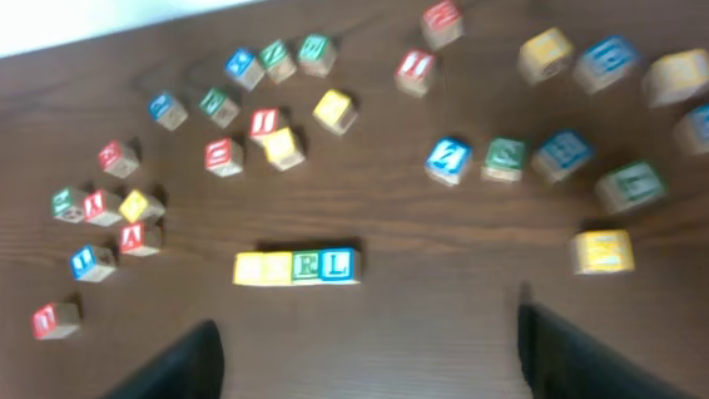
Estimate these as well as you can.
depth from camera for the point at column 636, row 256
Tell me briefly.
Close to 0.336 m.
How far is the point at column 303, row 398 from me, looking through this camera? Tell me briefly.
That's 0.381 m.
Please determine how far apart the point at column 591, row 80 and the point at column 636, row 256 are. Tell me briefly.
That's roughly 0.168 m.
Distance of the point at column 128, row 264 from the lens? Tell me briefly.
It's 0.483 m away.
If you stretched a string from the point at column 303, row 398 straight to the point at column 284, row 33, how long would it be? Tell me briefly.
Estimated: 0.422 m.
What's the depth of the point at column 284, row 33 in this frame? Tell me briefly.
The depth is 0.517 m.
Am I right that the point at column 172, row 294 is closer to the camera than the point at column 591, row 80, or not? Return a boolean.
false
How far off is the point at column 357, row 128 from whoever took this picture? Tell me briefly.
Approximately 0.446 m.
